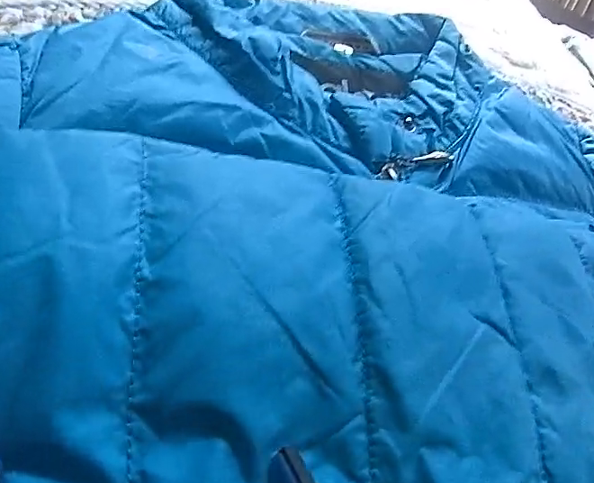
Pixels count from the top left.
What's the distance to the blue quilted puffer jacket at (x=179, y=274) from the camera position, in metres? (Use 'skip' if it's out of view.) 0.146 m.
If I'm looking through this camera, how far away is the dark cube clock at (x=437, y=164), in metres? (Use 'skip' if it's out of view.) skip
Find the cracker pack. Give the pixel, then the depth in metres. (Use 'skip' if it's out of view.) skip
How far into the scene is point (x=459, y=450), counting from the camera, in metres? 0.150 m.
